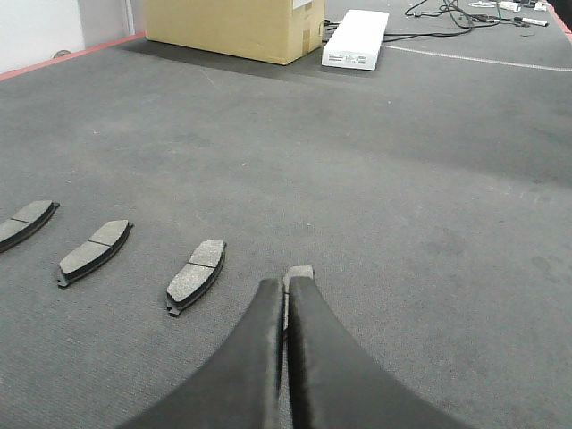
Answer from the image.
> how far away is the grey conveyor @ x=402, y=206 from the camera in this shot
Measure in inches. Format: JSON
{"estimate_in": 24.0}
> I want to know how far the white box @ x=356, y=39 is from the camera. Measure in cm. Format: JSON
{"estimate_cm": 121.5}
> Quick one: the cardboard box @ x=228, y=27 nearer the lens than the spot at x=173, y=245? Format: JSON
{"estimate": false}
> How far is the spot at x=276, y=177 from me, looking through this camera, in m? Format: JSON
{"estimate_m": 0.661}
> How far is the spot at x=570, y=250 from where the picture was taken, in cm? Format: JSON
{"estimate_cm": 53.9}
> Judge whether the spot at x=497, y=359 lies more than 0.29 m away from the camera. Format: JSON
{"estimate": true}
